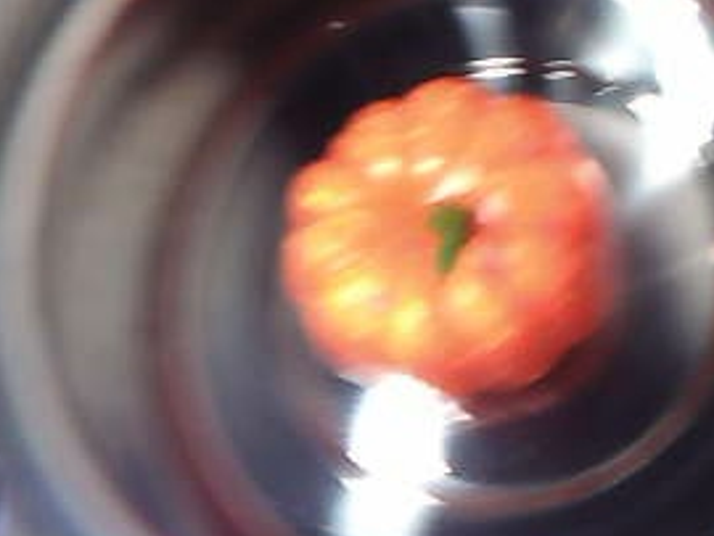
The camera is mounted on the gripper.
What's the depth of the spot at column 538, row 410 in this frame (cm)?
34.0 cm
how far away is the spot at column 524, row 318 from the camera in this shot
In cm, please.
27.4 cm
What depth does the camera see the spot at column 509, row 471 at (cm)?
34.0 cm
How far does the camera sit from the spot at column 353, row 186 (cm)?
28.8 cm
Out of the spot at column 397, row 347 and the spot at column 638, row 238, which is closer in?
the spot at column 397, row 347
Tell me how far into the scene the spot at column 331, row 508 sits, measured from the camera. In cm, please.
33.7 cm
